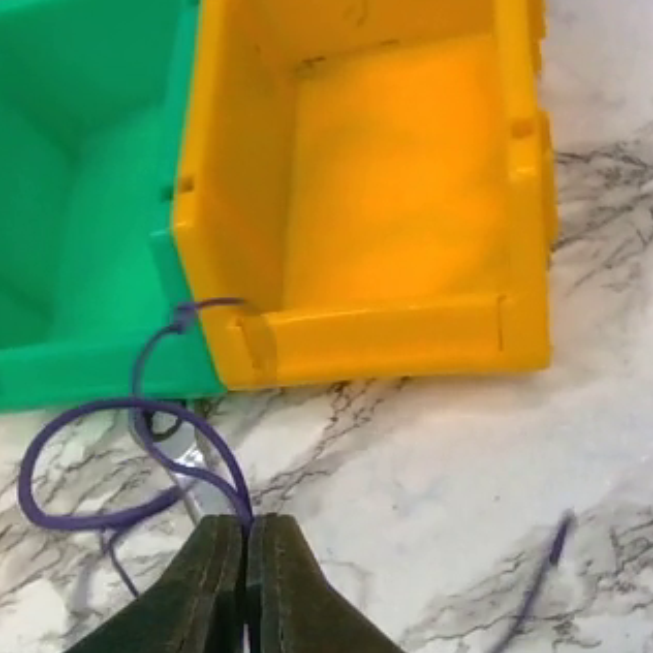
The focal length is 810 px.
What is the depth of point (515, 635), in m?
0.27
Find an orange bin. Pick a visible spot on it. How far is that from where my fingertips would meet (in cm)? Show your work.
Where the fingertips would meet: pixel (249, 537), depth ~ 14.9 cm
Orange bin: pixel (366, 176), depth ~ 34.8 cm
Ahead = object depth - fingertip depth = 34.8 - 14.9 = 19.9 cm
Right of the fingertips ~ 4.2 cm
Down from the fingertips ~ -12.9 cm
Distance = sqrt(ahead**2 + right**2 + down**2) = sqrt(19.9**2 + 4.2**2 + (-12.9)**2) = 24.1 cm
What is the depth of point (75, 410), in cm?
34.2
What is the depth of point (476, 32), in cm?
34.7
